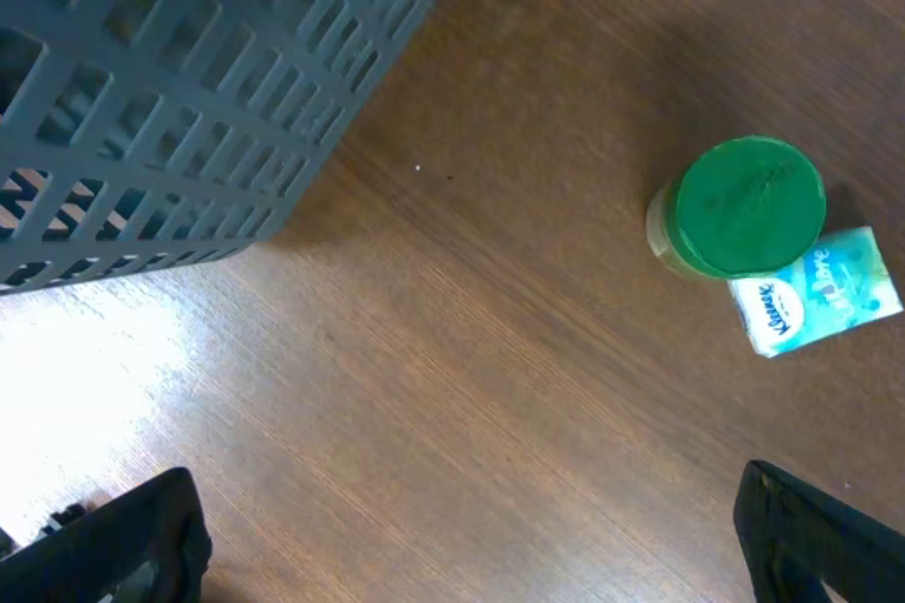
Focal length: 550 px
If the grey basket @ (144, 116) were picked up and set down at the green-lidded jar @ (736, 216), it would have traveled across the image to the right.
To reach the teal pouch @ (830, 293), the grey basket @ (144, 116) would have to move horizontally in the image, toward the right.
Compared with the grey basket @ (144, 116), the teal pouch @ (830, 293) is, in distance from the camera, farther.
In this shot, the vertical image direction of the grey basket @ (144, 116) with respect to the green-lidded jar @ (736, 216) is up.
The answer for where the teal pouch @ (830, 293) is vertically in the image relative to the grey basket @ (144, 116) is down.
